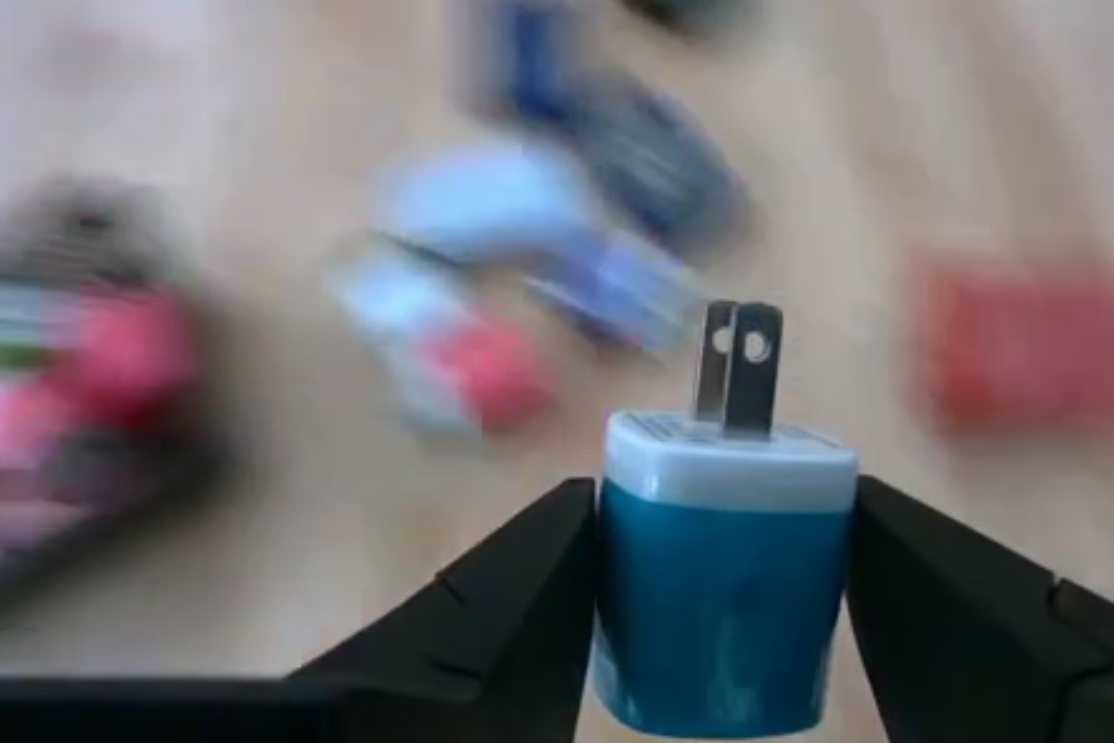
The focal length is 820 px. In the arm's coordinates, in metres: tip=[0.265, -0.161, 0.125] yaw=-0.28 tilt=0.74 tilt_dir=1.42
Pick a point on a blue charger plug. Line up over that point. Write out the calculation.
Blue charger plug: at (723, 583)
Going straight down, the gripper lands at: (724, 505)
Error right in the image ≈ 0.000 m
Error up in the image ≈ -0.012 m
Image right, in the arm's axes = (cos(yaw), sin(yaw)) = (cos(-0.28), sin(-0.28)) = (0.961, -0.276)
Image up, in the arm's axes = (-sin(yaw), cos(yaw)) = (0.276, 0.961)
Move = error right · image right + error up · image up = 0.000 · (0.961, -0.276) + (-0.012) · (0.276, 0.961) = (-0.003, -0.012) m
Goal = tip + move = (0.265, -0.161) + (-0.003, -0.012) = (0.262, -0.173) m
Distance to move = √((-0.003)² + (-0.012)²) = 0.012 m
Lined up before the move (within 0.02 m)? 0.012 < 0.02, so yes
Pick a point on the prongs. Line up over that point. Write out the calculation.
Prongs: at (741, 370)
Going straight down, the gripper lands at: (724, 505)
Error right in the image ≈ 0.003 m
Error up in the image ≈ 0.013 m
Image right, in the arm's axes = (cos(yaw), sin(yaw)) = (cos(-0.28), sin(-0.28)) = (0.961, -0.276)
Image up, in the arm's axes = (-sin(yaw), cos(yaw)) = (0.276, 0.961)
Move = error right · image right + error up · image up = 0.003 · (0.961, -0.276) + 0.013 · (0.276, 0.961) = (0.006, 0.012) m
Goal = tip + move = (0.265, -0.161) + (0.006, 0.012) = (0.271, -0.149) m
Distance to move = √(0.006² + 0.012²) = 0.013 m
Lined up before the move (within 0.02 m)? 0.013 < 0.02, so yes
